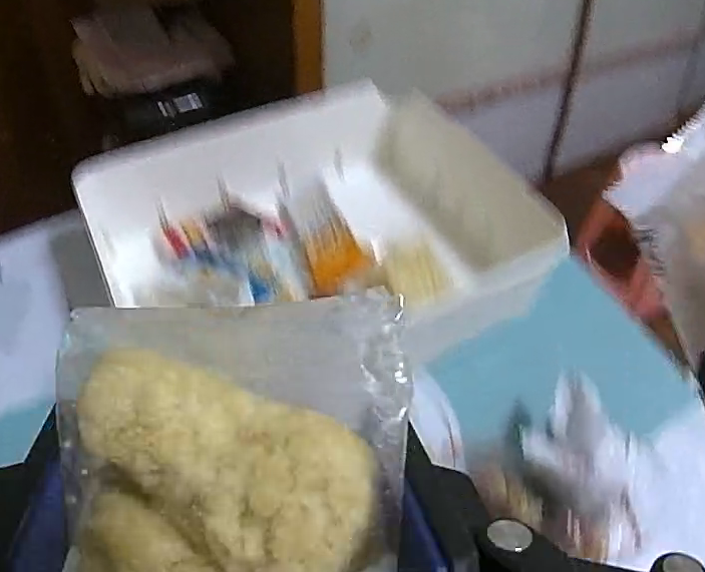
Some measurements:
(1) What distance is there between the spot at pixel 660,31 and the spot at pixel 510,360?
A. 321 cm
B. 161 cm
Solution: B
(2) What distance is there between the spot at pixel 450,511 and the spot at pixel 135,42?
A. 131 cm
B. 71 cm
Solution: A
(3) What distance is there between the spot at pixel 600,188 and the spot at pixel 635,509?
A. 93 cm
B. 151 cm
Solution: B
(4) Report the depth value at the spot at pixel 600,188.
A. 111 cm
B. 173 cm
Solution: B
